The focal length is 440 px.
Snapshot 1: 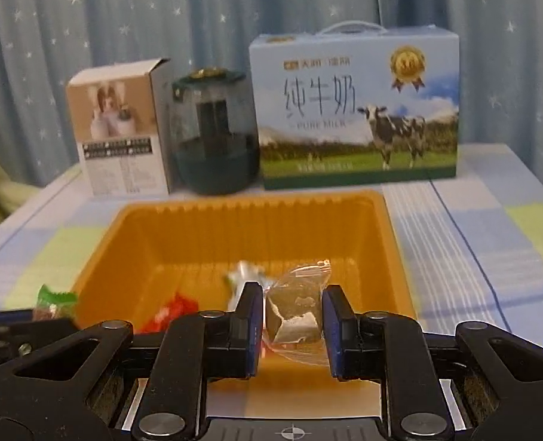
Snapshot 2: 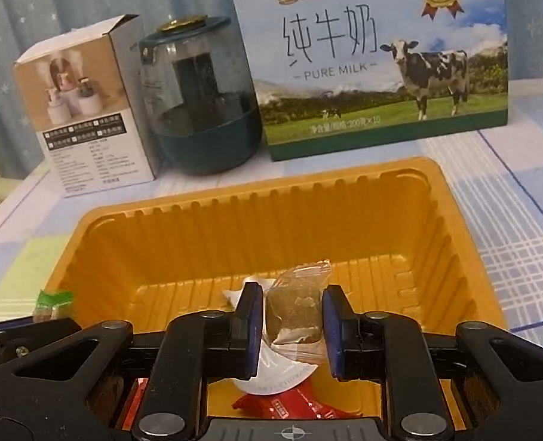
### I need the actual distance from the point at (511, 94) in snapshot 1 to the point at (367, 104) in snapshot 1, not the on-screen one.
33cm

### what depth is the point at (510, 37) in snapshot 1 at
64cm

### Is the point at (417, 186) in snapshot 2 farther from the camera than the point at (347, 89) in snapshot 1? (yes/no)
no

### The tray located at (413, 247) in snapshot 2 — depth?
30cm

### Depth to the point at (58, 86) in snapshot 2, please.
45cm

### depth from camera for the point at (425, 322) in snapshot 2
27cm

